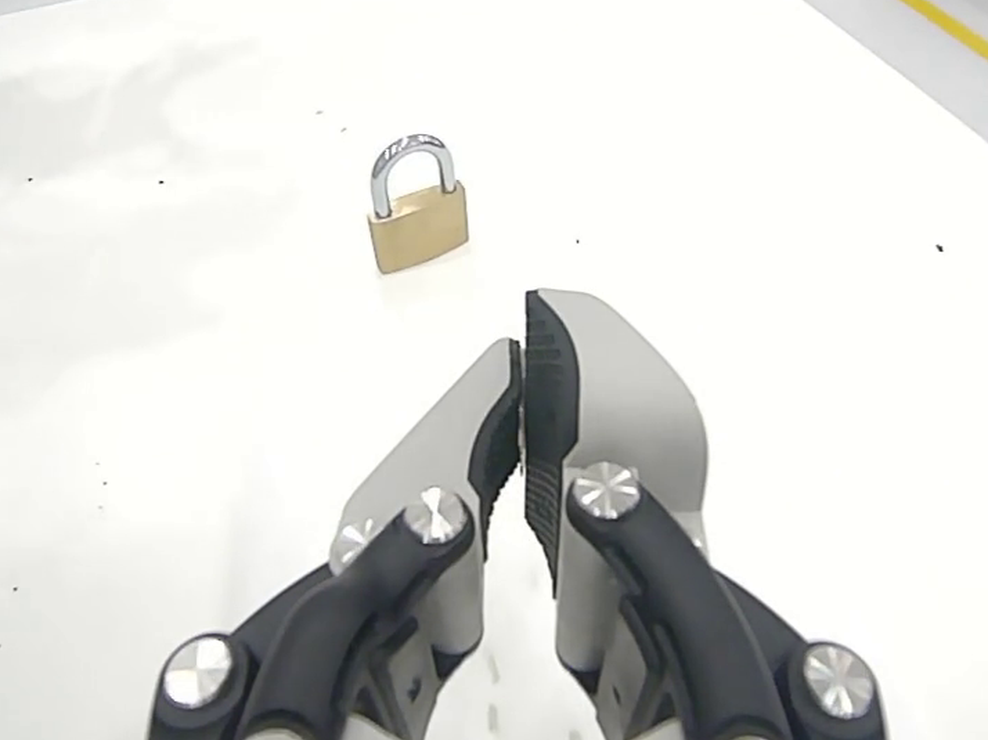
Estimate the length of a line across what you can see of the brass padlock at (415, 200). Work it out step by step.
Actual size ≈ 4.1 cm
Opposite edges: (373, 210), (463, 189)
Size in the image = √((463 - 373)² + (210 - 189)²) = 92 px
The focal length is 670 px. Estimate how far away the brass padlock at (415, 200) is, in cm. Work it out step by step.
Depth = focal length × actual size / size in the image = 670 × 4.1 / 92 = 29.9 cm
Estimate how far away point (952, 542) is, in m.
0.22
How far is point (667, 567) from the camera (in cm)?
7.5
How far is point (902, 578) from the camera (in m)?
0.21
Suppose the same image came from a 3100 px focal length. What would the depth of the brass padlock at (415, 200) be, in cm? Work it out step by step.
Depth = focal length × actual size / size in the image = 3100 × 4.1 / 92 = 138.2 cm
